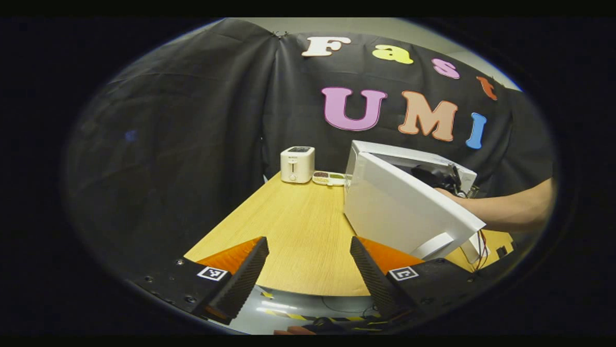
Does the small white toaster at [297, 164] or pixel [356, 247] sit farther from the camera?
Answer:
The small white toaster at [297, 164]
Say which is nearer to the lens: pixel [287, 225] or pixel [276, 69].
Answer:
Pixel [287, 225]
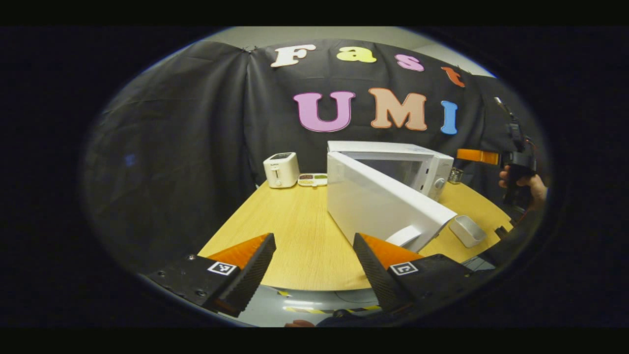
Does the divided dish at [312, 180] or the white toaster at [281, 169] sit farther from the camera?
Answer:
The divided dish
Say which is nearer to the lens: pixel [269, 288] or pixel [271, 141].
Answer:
Pixel [269, 288]
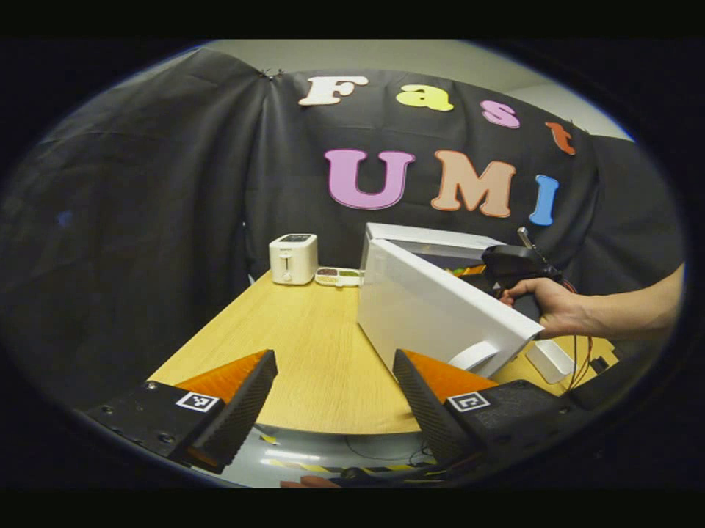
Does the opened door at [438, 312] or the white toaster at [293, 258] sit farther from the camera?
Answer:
The white toaster
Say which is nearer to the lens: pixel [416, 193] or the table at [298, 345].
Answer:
The table at [298, 345]
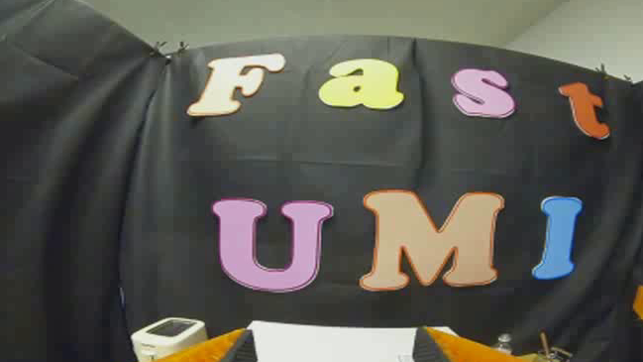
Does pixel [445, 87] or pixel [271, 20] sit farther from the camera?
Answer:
Pixel [271, 20]
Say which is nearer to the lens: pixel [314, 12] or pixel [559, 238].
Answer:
Pixel [559, 238]
